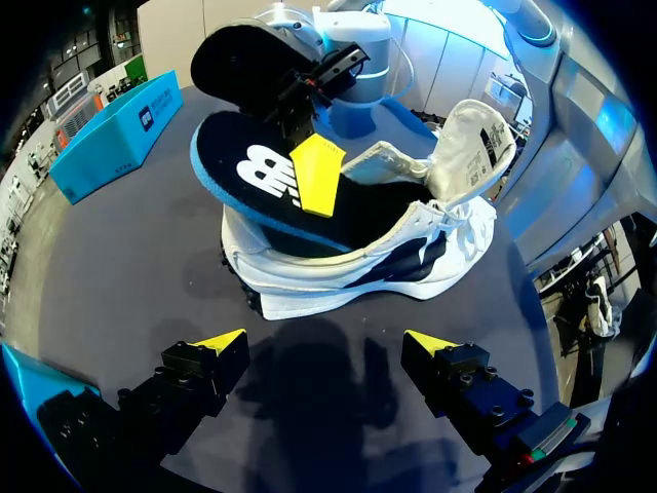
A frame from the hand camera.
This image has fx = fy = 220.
Of the two, the point at (180, 145) and the point at (391, 404), which is closest to the camera? Answer in a sentence.
Answer: The nearer one is the point at (391, 404).
What distance separates the point at (147, 182) from the camera? [centimetres] Tell me briefly.
Answer: Estimated at 27.5 centimeters.
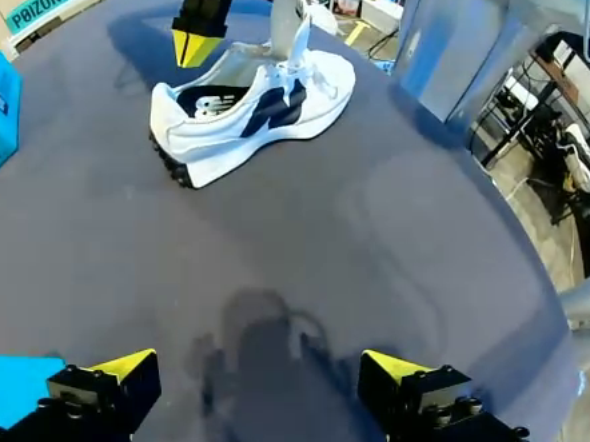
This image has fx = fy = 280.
Of the two, the point at (128, 289) and the point at (399, 204), which is closest to the camera? Answer in a sentence.
Answer: The nearer one is the point at (128, 289).
What distance separates the point at (100, 353) from the camera? [centimetres] Tell me briefly.
Answer: Estimated at 22.8 centimeters.
